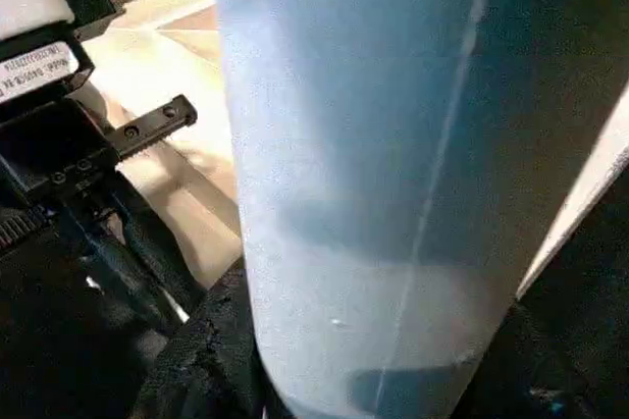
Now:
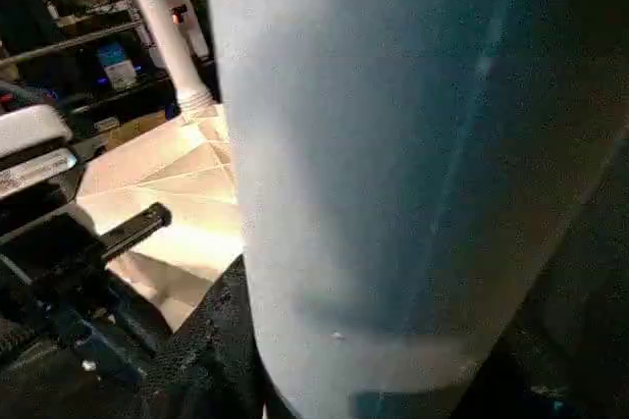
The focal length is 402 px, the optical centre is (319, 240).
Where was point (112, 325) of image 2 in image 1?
[120, 246]
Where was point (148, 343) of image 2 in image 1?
[156, 273]
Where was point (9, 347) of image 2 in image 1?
[8, 236]
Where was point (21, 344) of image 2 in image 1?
[21, 235]
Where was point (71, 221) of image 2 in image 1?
[78, 115]
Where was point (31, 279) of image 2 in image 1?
[28, 187]
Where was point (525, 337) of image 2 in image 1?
on the gripper
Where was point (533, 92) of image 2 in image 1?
on the gripper
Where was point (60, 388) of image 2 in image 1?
[60, 304]
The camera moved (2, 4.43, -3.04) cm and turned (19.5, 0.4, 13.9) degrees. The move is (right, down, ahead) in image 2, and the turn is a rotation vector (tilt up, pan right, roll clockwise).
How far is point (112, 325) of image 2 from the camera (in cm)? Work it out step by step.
Same point in image 1: (120, 246)
Lens distortion: small
With the camera's turn undone = (120, 246) rotated by (-19.5, -0.4, -13.9) degrees = (124, 443)
Parallax in y = 443 - 325 = 118 px
Pixels from centre = 443 - 240 = 203 px
Depth = (focal length × move down - pixels from centre × move ahead) / parallax = (402 × 4.43 - 203 × (-3.04)) / 118 = (1780.86 - (-617.12)) / 118 = 2397.98 / 118 = 20.3 cm
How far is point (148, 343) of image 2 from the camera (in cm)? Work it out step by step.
Same point in image 1: (156, 273)
Lens distortion: small
With the camera's turn undone = (156, 273) rotated by (-19.5, -0.4, -13.9) degrees = (166, 465)
Parallax in y = 465 - 343 = 122 px
Pixels from centre = 465 - 240 = 225 px
Depth = (focal length × move down - pixels from centre × move ahead) / parallax = (402 × 4.43 - 225 × (-3.04)) / 122 = (1780.86 - (-684)) / 122 = 2464.86 / 122 = 20.2 cm
